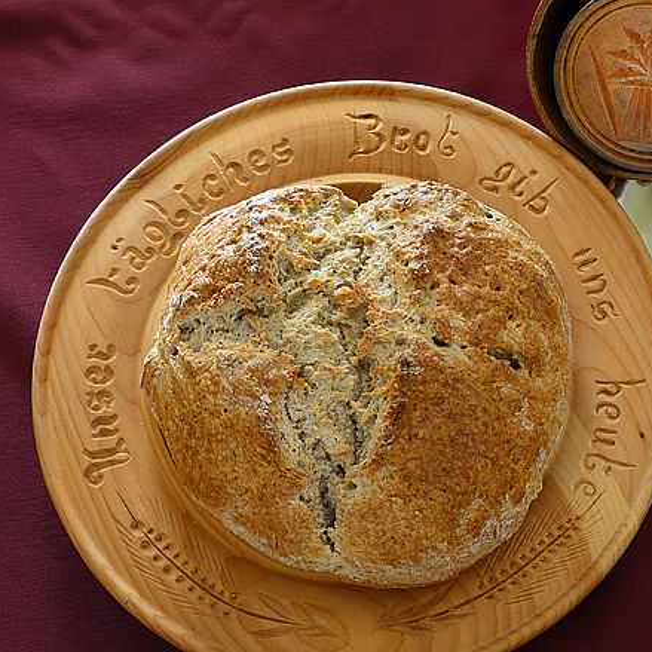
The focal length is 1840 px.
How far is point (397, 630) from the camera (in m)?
0.82
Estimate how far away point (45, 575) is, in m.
0.86
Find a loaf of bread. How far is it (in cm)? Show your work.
Pixel: (363, 379)
Endpoints: (158, 334), (565, 421)
Apparent span = √((565 - 158)² + (421 - 334)²) = 416 px
True span ≈ 18.1 cm
Distance from the camera = focal length × true span / apparent span = 1840 × 18.1 / 416 = 80.1 cm
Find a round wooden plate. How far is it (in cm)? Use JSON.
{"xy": [238, 576], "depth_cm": 82.1}
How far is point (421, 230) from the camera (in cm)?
82.1
